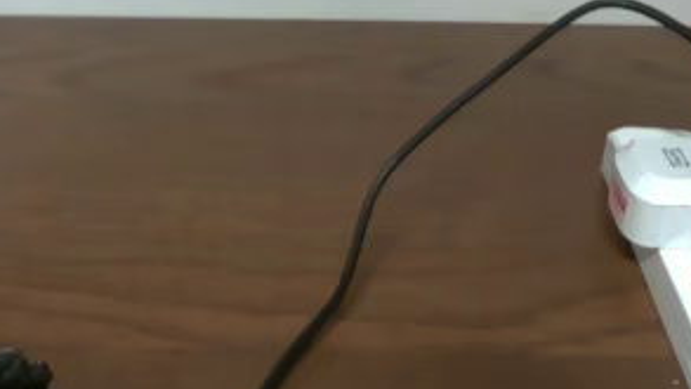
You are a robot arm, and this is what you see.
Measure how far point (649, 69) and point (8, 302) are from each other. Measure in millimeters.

about 418 mm

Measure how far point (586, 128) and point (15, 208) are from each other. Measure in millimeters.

about 326 mm

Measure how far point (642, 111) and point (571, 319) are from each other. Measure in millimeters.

about 198 mm

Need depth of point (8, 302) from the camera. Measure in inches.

about 14.2 in

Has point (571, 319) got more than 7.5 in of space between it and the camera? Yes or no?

yes

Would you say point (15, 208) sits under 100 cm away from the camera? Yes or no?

yes

